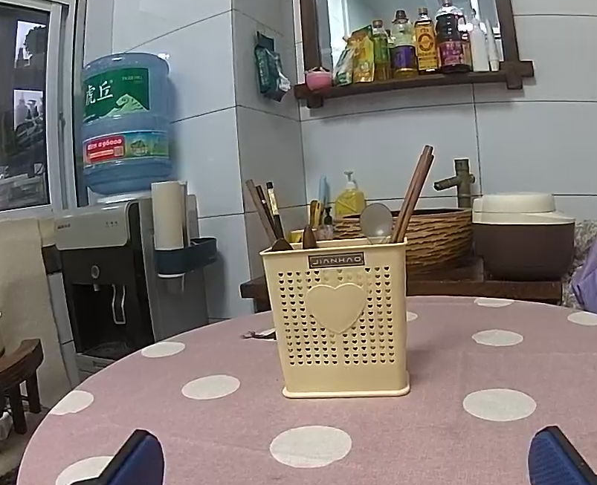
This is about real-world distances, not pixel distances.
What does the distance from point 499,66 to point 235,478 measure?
1.321 m

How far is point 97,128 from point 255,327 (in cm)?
74.7

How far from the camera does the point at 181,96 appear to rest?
4.222 feet

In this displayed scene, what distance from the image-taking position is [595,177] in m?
1.178

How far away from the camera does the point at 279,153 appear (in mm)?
1432

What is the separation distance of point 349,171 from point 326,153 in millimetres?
126

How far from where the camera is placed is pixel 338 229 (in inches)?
45.49

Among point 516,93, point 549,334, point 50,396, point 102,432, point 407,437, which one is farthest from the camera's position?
point 516,93

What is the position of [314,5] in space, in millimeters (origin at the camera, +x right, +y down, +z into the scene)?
(35, -849, 1476)

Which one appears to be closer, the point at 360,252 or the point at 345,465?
the point at 345,465

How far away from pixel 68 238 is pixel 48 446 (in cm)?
87.8

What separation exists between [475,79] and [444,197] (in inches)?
15.32

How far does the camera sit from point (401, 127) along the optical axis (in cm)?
142.7

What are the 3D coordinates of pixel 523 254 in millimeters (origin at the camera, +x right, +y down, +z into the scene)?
(463, 16, 867)

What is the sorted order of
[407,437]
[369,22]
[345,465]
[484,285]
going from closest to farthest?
1. [345,465]
2. [407,437]
3. [484,285]
4. [369,22]

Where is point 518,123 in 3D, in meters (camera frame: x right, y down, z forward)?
(0.664, -0.387, 1.265)

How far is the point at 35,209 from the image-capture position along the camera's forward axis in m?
1.193

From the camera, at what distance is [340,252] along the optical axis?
427mm

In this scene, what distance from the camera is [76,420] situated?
1.435ft

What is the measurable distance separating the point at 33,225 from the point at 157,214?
415 mm

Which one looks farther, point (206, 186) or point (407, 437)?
point (206, 186)

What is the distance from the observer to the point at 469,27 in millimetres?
1214

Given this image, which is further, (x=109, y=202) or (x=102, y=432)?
(x=109, y=202)
